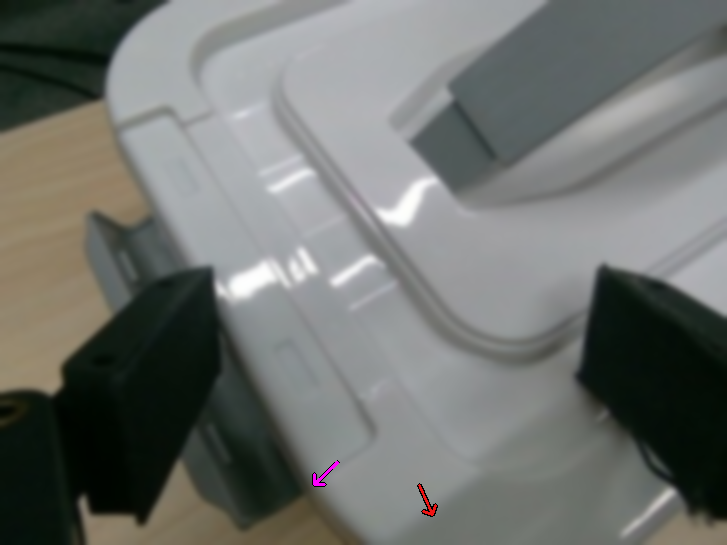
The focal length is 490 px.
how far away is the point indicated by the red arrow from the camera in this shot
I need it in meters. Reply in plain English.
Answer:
The depth is 0.084 m.
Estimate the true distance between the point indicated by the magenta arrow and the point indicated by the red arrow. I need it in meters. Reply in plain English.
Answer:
Estimated: 0.021 m.
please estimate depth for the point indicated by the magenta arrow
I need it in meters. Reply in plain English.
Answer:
Looks like 0.086 m.
